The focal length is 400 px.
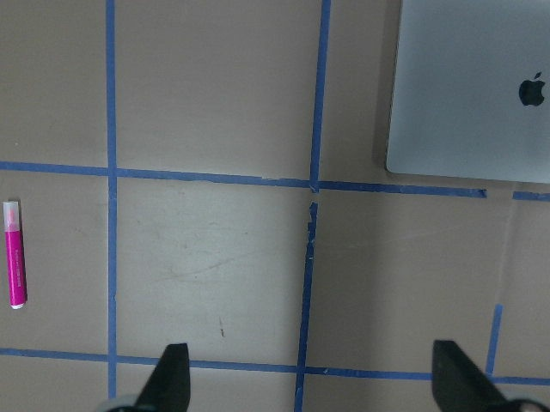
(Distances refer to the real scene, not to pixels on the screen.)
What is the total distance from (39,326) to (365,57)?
519 millimetres

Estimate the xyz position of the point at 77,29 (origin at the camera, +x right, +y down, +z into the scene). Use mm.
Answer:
(-226, -202, 450)

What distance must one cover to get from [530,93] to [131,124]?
458mm

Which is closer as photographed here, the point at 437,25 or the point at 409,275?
the point at 437,25

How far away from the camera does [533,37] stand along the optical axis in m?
0.440

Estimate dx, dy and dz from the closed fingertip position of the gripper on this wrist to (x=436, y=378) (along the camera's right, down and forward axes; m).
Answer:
(0.044, 0.004, -0.019)

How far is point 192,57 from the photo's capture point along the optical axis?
455mm

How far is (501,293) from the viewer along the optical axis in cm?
49.5

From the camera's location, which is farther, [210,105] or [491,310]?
[491,310]

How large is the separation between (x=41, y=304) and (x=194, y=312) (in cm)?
19.3

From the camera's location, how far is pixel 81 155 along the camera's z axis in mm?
473

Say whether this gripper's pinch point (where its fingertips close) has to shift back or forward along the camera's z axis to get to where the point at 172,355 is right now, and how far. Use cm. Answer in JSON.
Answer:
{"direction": "back", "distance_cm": 2.5}

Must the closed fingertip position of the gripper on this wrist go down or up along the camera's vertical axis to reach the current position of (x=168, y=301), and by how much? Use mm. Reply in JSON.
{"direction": "down", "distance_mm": 61}

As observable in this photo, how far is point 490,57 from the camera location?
1.455 ft

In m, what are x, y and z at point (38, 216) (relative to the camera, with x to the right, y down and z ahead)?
(-0.291, 0.011, 0.484)

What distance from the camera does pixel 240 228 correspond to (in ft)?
1.592

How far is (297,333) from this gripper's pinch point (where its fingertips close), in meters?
0.361

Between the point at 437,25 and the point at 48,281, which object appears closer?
the point at 437,25

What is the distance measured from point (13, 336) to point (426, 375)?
21.01 inches

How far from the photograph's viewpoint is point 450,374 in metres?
0.128

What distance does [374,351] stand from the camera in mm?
509

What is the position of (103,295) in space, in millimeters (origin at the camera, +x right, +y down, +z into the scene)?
(-218, 111, 499)

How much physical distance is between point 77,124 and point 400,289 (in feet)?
1.431

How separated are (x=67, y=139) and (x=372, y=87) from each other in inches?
14.25

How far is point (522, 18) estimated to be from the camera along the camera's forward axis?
1.434 ft
